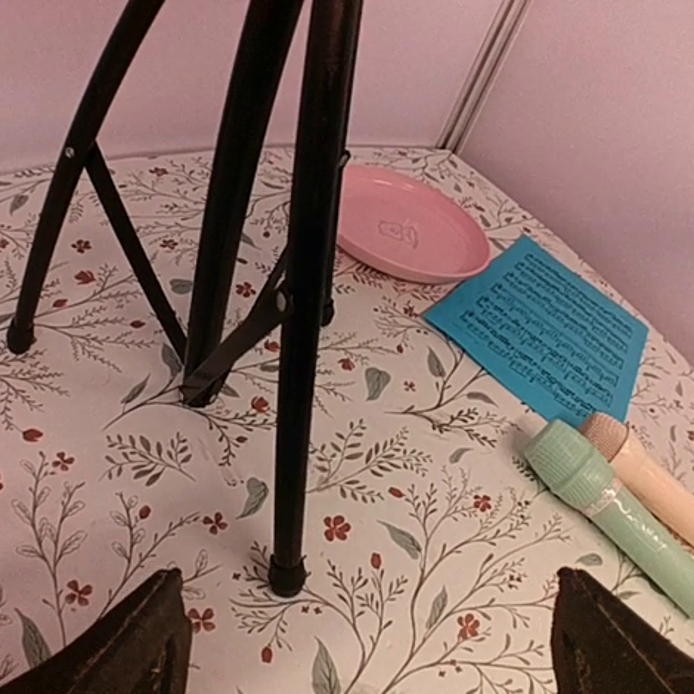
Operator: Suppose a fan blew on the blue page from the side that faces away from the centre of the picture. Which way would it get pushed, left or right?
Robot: left
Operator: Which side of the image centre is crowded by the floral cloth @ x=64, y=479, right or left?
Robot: left
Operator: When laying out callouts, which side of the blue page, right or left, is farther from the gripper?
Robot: right
